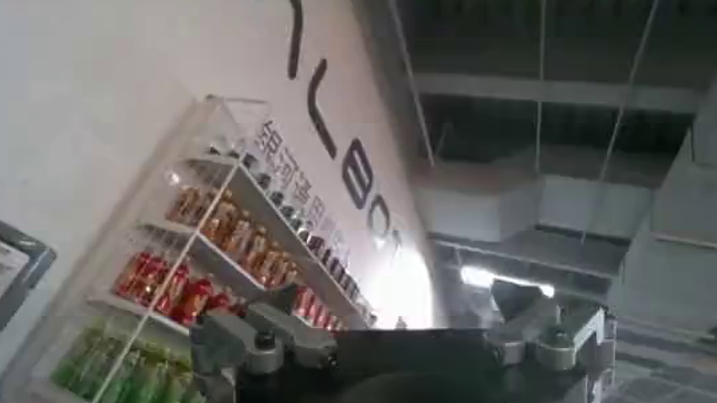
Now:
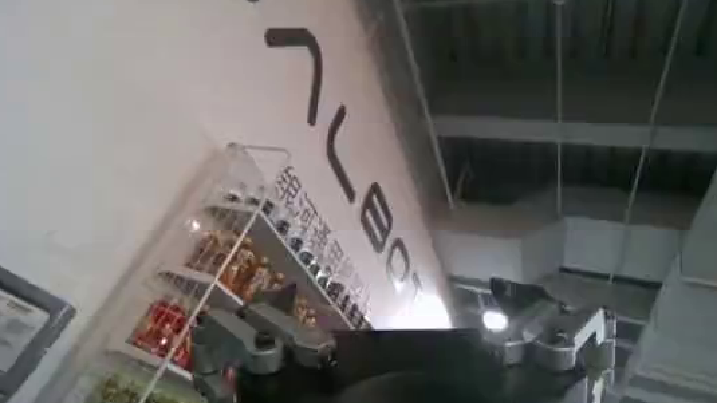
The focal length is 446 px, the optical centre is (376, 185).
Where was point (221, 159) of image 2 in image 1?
[200, 112]
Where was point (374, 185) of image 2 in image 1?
[355, 141]
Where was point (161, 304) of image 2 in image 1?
[142, 256]
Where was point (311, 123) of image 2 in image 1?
[291, 77]
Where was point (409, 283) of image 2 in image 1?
[389, 239]
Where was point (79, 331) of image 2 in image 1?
[61, 278]
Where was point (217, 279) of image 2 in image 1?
[198, 231]
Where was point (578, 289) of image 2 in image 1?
[552, 247]
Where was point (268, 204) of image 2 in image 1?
[249, 158]
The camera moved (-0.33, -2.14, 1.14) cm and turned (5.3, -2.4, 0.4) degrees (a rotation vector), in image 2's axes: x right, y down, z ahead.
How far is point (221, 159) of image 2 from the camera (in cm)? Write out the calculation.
In image 1: (200, 112)
Lens distortion: small
Corrected for the turn = (200, 112) rotated by (-5.3, 2.4, -0.4) degrees = (223, 156)
Parallax in y = 156 - 159 = -3 px, too small to triangulate
Depth ~ 202.0 cm
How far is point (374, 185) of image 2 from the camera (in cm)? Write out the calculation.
In image 1: (355, 141)
Lens distortion: small
Corrected for the turn = (355, 141) rotated by (-5.3, 2.4, -0.4) degrees = (374, 183)
Parallax in y = 183 - 185 = -2 px, too small to triangulate
Depth ~ 353.3 cm
